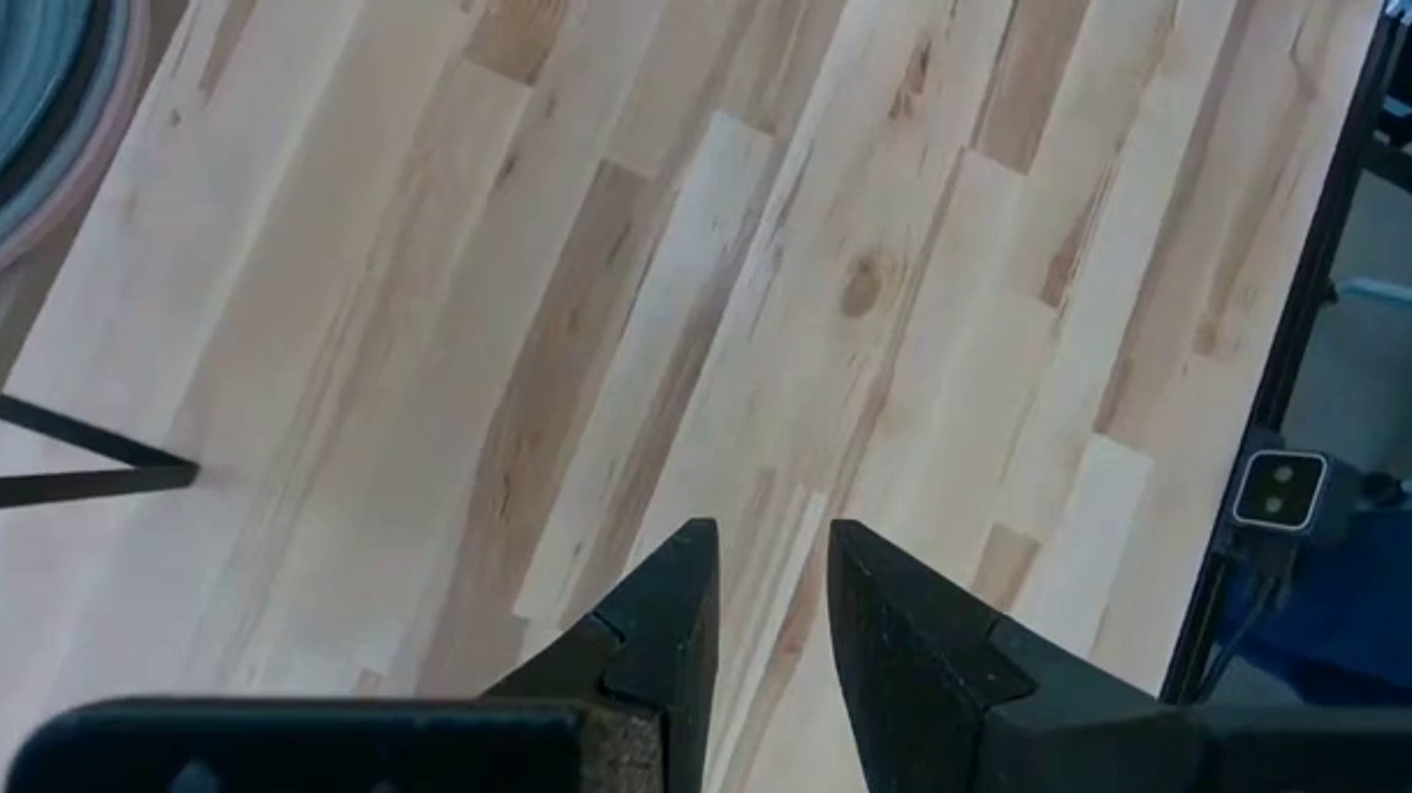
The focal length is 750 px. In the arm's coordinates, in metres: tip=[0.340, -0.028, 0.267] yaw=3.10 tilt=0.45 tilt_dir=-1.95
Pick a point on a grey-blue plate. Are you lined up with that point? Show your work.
Grey-blue plate: pixel (22, 73)
Spot straight below the gripper: (651, 502)
Offset right in the image: about -0.166 m
Offset up in the image: about 0.109 m
Image right, in the arm's axes = (cos(yaw), sin(yaw)) = (cos(3.10), sin(3.10)) = (-0.999, 0.042)
Image up, in the arm's axes = (-sin(yaw), cos(yaw)) = (-0.042, -0.999)
Move = offset right * image right + offset up * image up = -0.166 * (-0.999, 0.042) + 0.109 * (-0.042, -0.999) = (0.161, -0.116) m
Goal = tip + move = (0.340, -0.028) + (0.161, -0.116) = (0.501, -0.144) m
Distance to move = sqrt(0.161^2 + (-0.116)^2) = 0.198 m
Lined up (within 0.02 m)? 0.198 >= 0.02, so no
